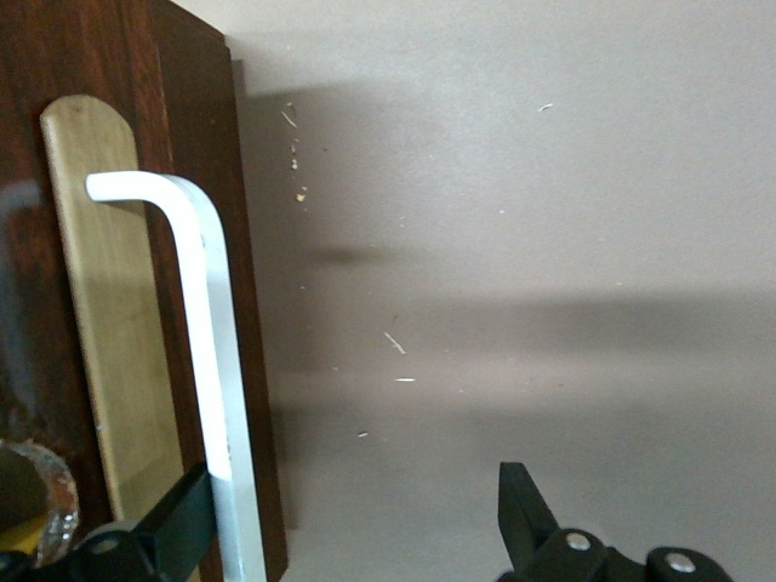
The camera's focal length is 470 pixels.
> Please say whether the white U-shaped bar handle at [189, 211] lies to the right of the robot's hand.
No
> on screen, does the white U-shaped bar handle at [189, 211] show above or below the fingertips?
Above
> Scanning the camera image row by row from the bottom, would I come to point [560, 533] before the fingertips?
Yes
